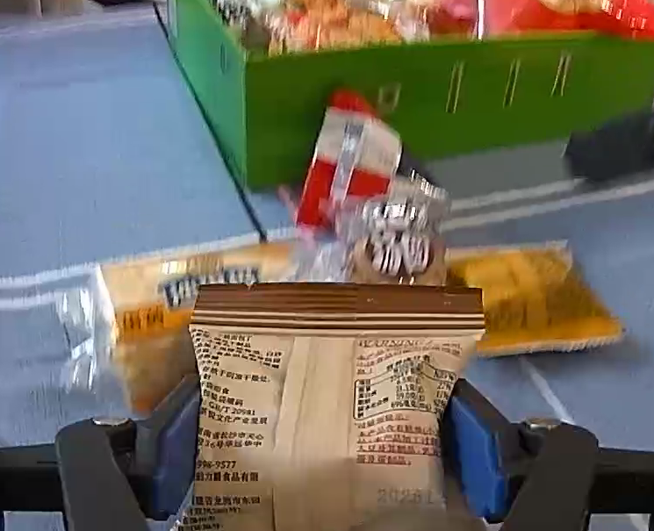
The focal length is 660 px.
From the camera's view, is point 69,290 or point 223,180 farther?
point 223,180

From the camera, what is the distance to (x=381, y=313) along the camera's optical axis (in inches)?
5.37

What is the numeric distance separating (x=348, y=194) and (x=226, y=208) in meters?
0.058

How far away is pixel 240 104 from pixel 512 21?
161mm

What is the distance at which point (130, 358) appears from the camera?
0.638ft

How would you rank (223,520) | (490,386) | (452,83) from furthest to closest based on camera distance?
(452,83) → (490,386) → (223,520)

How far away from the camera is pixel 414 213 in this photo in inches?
10.34

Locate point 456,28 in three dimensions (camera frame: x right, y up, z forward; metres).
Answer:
(0.084, 0.153, 0.401)

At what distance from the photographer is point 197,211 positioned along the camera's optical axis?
30.0 cm

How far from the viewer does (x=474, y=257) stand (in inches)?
10.31

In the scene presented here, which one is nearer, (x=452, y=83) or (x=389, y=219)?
(x=389, y=219)

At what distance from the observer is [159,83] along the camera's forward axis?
40.0 cm

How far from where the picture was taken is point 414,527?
12.0cm

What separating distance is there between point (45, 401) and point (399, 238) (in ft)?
0.475

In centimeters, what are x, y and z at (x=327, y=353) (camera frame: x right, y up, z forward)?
(0.0, -1.8, 13.4)

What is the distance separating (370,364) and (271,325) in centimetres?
2.3

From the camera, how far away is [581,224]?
312 millimetres

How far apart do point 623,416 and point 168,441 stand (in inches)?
7.09

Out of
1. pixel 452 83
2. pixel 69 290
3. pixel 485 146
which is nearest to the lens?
pixel 69 290

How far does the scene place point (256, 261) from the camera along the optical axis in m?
0.224

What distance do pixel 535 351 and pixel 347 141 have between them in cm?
12.2

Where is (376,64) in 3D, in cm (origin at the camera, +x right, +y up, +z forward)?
(2.3, 9.3, 29.6)

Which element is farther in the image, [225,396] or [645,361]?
[645,361]
